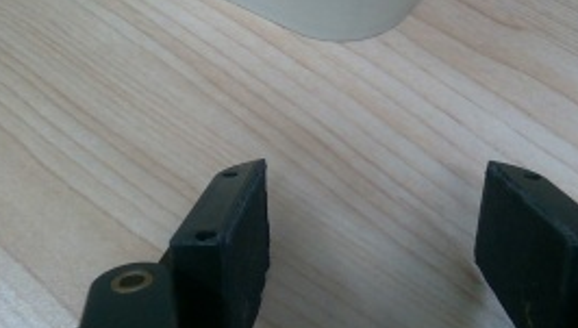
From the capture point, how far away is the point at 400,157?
12.1cm

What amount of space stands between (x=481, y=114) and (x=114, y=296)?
105mm

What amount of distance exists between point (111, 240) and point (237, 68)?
57 millimetres

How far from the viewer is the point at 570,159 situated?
12.0 cm

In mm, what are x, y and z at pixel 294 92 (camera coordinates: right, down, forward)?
(2, -20, 131)

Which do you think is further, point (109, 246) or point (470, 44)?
point (470, 44)

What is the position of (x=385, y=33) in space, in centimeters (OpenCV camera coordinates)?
(2.9, -3.9, 14.1)

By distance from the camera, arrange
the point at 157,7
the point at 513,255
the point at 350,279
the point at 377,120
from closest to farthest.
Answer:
the point at 513,255, the point at 350,279, the point at 377,120, the point at 157,7

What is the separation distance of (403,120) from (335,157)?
0.86 inches

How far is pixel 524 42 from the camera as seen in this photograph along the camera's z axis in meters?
0.139

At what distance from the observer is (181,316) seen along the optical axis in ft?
0.224

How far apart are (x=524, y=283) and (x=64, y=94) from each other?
12.0cm

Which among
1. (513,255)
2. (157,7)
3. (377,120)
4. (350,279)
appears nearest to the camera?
(513,255)

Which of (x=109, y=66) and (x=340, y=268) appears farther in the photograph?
(x=109, y=66)

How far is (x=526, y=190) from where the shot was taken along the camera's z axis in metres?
0.078

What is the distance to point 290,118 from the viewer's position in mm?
127

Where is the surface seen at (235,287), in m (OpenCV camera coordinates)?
(-0.008, 0.018, 0.070)

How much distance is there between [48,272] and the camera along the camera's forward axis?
4.27 inches

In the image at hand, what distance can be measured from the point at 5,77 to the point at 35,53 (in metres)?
0.010

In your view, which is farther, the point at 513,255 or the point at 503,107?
the point at 503,107

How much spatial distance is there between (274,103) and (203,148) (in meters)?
0.023

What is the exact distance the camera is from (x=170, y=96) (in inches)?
5.16

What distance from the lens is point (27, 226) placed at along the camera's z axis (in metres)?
0.114
